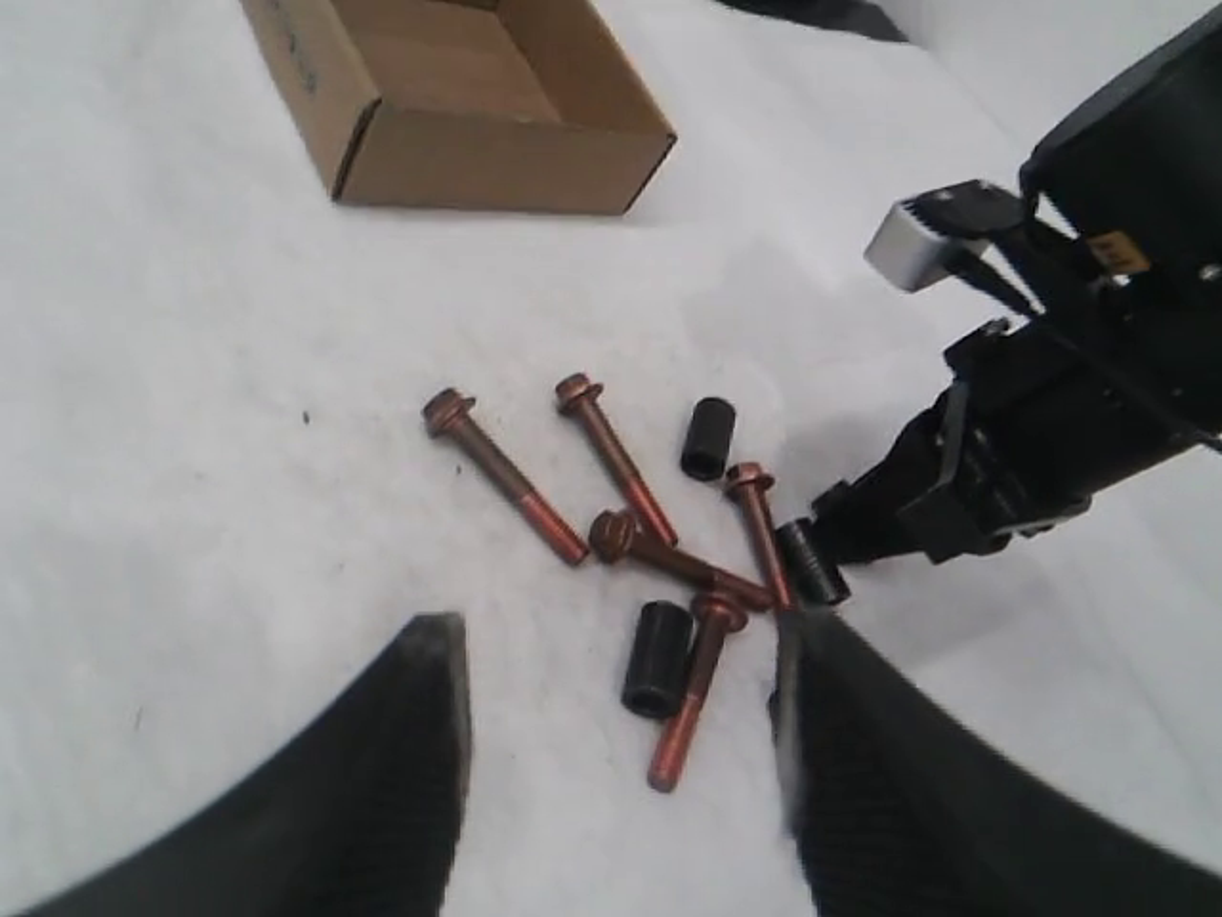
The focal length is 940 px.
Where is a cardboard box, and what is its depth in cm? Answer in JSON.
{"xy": [461, 132], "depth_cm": 35.6}
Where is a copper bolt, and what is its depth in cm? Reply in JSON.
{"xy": [447, 415], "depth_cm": 30.9}
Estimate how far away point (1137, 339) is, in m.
0.264
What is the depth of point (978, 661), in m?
0.391
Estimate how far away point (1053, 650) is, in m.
0.420
